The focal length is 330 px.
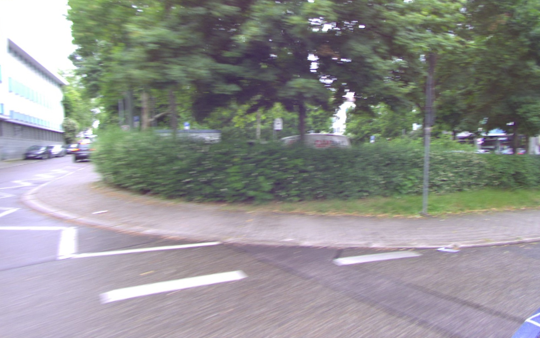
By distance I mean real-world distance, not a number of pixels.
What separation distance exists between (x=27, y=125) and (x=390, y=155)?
44373 millimetres

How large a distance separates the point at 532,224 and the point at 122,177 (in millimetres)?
10343

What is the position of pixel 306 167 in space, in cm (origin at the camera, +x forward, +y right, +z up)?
(832, 93, 4)

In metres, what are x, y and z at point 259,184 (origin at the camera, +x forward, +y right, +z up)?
(8.17, -0.25, -0.37)

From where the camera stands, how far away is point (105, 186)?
10.8 metres

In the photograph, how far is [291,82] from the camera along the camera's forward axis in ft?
20.7

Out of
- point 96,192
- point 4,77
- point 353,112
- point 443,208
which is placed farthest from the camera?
point 4,77

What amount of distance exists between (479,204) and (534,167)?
4573 mm

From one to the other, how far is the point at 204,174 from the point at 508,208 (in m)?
8.25

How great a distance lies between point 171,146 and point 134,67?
2.82 metres

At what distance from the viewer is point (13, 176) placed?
15.7 m

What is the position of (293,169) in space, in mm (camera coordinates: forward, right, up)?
(8282, 591, -18)

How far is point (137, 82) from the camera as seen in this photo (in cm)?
591

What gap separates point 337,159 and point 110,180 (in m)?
6.77

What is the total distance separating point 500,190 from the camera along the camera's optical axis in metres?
10.3

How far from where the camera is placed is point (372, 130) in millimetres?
35993

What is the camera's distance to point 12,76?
34.8m

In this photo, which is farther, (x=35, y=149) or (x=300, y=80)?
(x=35, y=149)

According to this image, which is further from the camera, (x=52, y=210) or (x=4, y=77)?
(x=4, y=77)

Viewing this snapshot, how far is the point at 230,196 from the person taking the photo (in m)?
8.12

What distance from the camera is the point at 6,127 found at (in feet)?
110

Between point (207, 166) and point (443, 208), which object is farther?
point (443, 208)

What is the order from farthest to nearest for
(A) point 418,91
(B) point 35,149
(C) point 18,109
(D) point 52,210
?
(C) point 18,109 > (B) point 35,149 > (A) point 418,91 > (D) point 52,210
